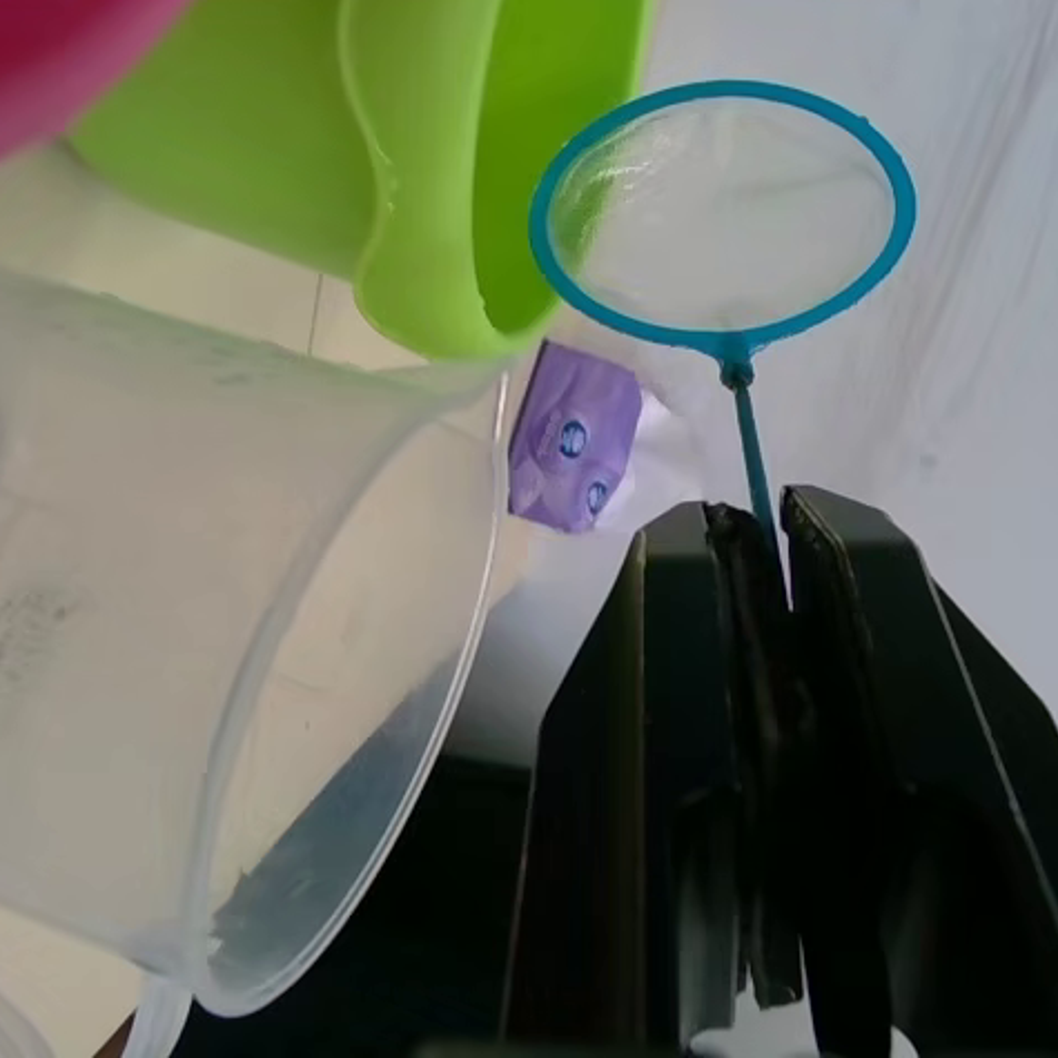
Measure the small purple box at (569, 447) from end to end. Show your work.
True size ≈ 11.9 cm
Opposite edges: (546, 522), (598, 359)
Apparent size = √((598 − 546)² + (522 − 359)²) = 171 px
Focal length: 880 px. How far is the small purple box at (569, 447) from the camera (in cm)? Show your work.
Distance from the camera = focal length × true size / apparent size = 880 × 11.9 / 171 = 61.2 cm
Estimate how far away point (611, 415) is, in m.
0.620
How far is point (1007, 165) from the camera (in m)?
0.618
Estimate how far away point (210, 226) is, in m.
0.187
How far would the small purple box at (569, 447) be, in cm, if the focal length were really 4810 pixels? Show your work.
Distance from the camera = focal length × true size / apparent size = 4810 × 11.9 / 171 = 334.7 cm
